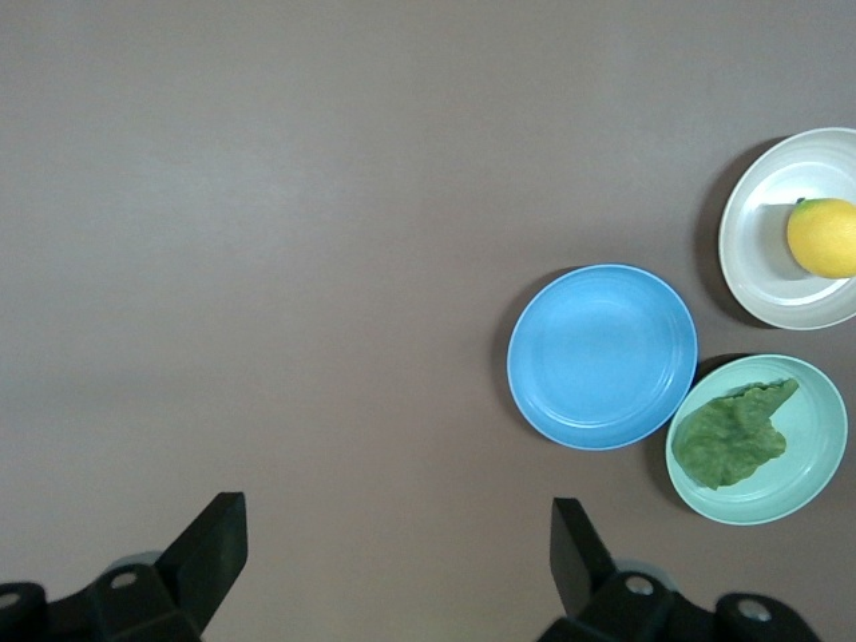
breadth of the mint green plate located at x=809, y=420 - 8 in
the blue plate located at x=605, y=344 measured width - 8 in
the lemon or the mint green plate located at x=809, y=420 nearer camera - the lemon
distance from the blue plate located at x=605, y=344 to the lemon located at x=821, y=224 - 9 in
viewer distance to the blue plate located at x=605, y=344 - 21 in
